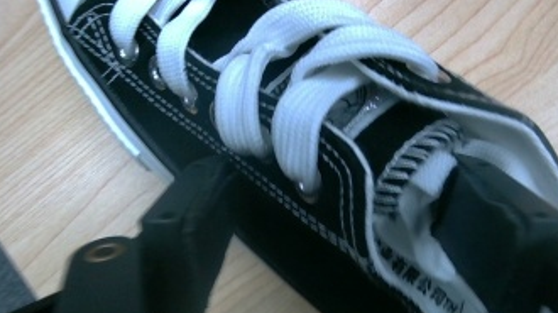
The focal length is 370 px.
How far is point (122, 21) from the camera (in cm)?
11.4
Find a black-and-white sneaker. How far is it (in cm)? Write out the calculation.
Location: (256, 75)
Endpoints: (250, 243), (415, 46)
Size in pixels = sqrt((415 - 250)^2 + (243 - 46)^2) = 257 px
True size: about 7.3 cm
Depth = focal length * true size / size in pixels = 370 * 7.3 / 257 = 10.5 cm
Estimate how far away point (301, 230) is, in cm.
11.1
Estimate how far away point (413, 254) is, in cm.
9.8
